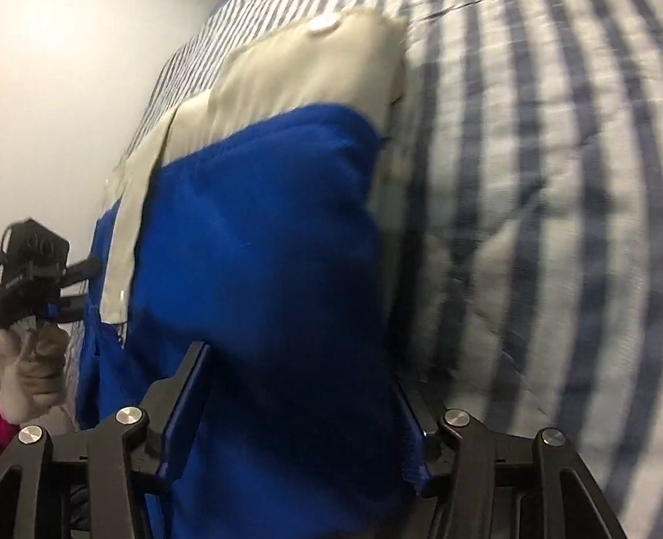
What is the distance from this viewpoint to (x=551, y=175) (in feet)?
0.340

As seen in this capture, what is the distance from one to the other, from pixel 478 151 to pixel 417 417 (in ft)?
0.331

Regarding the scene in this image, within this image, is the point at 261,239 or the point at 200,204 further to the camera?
the point at 200,204

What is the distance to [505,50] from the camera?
4.92 inches

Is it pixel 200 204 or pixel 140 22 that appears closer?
pixel 200 204

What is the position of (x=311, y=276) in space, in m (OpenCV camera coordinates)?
(-0.006, 0.002, 0.098)

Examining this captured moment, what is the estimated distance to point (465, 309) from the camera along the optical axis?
0.115 metres

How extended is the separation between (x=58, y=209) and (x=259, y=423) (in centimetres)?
64.9

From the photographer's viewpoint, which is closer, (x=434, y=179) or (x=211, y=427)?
(x=211, y=427)

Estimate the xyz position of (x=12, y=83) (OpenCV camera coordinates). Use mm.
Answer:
(-581, -351, 378)

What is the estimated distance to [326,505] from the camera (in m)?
0.088

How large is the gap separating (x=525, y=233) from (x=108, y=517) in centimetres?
13.5

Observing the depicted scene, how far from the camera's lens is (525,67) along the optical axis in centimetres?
11.7

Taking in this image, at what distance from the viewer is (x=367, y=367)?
98 mm

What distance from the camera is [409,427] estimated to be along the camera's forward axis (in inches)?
3.31

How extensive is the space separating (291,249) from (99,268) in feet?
0.752

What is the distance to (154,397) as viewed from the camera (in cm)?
8.3

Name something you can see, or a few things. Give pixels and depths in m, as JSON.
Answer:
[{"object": "quilt", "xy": [567, 158], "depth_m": 0.101}]
